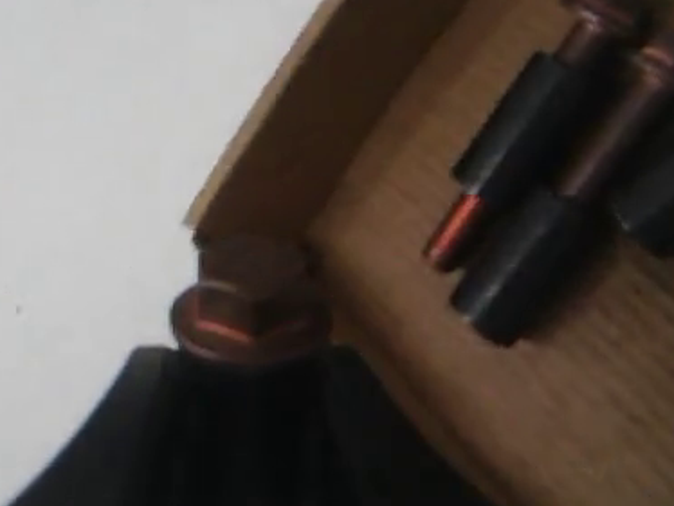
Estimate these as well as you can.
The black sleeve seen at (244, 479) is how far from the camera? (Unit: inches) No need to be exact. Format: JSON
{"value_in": 4}
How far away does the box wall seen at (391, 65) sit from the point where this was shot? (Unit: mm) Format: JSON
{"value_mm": 225}
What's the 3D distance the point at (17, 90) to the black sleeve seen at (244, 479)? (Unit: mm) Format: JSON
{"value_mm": 270}
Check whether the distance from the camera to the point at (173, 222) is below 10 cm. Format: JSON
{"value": false}
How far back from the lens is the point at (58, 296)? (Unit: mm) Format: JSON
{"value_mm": 314}
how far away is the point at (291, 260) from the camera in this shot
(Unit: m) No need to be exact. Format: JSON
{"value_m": 0.11}
